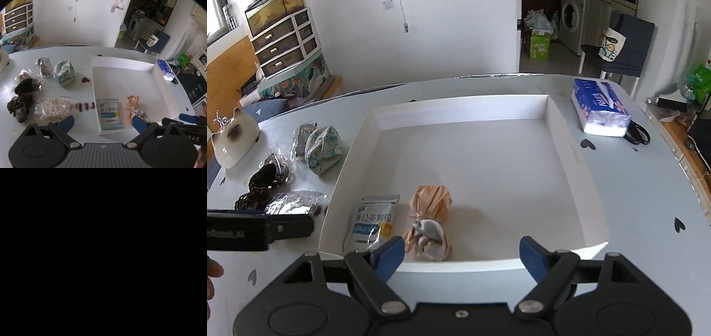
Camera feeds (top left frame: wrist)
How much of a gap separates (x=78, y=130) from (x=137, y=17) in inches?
124.45

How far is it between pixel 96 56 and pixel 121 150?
35.0cm

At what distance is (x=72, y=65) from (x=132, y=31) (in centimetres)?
295.7

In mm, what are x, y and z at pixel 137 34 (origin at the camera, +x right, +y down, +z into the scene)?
(983, -1750, 2311)

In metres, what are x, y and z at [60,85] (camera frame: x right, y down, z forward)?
(-0.143, -0.030, 0.301)

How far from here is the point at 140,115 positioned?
0.868ft

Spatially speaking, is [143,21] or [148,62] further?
[143,21]

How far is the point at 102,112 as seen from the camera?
0.273 m

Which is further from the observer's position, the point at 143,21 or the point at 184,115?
the point at 143,21

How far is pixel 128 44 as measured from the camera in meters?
2.252

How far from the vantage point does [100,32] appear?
1.113m

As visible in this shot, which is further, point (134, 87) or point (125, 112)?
point (134, 87)

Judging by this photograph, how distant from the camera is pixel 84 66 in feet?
1.245

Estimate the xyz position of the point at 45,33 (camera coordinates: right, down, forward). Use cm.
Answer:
(-76.9, -81.4, 91.2)

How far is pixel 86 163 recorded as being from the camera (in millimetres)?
43

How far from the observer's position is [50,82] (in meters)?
0.306

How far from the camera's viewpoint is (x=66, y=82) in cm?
30.2

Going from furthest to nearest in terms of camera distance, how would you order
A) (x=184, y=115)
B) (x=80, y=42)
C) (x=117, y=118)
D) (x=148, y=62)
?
1. (x=80, y=42)
2. (x=148, y=62)
3. (x=117, y=118)
4. (x=184, y=115)

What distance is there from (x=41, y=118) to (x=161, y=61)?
615mm

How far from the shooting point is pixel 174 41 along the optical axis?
3.980ft

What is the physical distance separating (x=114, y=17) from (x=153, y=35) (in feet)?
2.606

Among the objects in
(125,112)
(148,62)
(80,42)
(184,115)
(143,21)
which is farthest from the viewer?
(143,21)

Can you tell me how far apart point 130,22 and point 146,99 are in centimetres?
317.5
